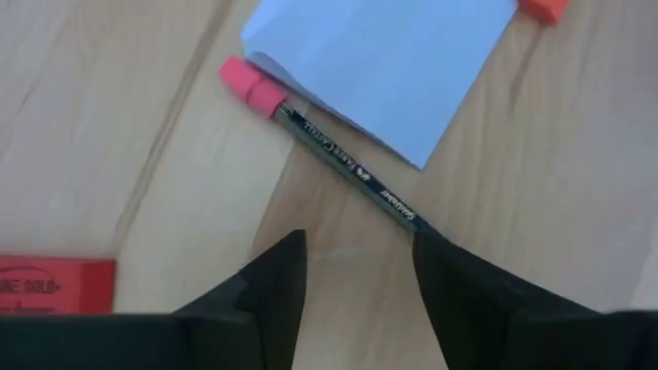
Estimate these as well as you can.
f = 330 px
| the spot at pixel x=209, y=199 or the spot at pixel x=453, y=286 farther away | the spot at pixel x=209, y=199 |
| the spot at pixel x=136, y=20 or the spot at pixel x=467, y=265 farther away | the spot at pixel x=136, y=20 |
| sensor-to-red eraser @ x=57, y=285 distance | 11.3 cm |
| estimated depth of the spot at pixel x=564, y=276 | 13.1 cm |
